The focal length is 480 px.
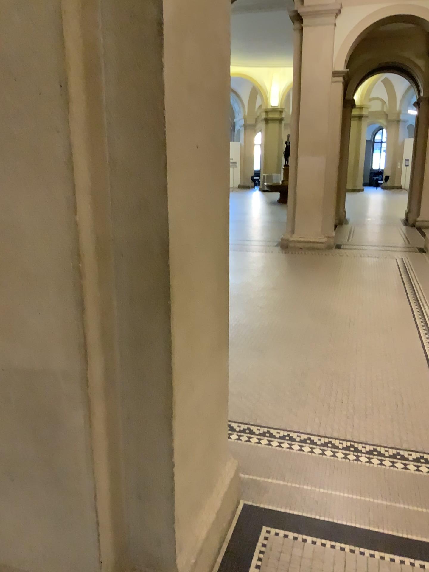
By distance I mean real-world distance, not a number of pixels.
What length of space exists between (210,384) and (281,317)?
3.13 m

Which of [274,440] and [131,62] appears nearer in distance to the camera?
[131,62]

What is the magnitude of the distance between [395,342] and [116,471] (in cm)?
339

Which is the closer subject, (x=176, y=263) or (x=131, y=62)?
(x=131, y=62)

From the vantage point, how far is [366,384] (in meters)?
3.49

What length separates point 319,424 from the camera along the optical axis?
2.97m

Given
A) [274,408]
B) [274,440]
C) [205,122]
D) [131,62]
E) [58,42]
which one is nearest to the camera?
[58,42]

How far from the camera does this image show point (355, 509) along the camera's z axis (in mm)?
2240

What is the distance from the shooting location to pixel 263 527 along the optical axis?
212cm

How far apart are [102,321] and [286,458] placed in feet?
5.45

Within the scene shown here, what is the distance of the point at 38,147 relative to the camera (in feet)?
3.94

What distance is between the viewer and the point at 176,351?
153 centimetres

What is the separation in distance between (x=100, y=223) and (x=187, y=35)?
0.62 metres

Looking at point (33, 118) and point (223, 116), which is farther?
point (223, 116)

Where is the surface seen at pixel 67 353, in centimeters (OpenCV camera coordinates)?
(-41, 20, 133)

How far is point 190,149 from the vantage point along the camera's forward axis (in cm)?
151

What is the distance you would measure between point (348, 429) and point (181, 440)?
165 centimetres

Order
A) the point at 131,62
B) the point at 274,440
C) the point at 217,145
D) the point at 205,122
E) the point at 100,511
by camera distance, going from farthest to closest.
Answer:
the point at 274,440 > the point at 217,145 > the point at 205,122 > the point at 100,511 > the point at 131,62

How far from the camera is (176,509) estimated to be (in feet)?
5.38

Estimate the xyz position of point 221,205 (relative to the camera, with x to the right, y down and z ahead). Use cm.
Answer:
(3, -29, 185)

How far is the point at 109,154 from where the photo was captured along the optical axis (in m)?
1.35

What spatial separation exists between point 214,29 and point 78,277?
3.28 feet

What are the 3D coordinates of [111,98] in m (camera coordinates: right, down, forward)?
(-0.28, -0.50, 1.31)
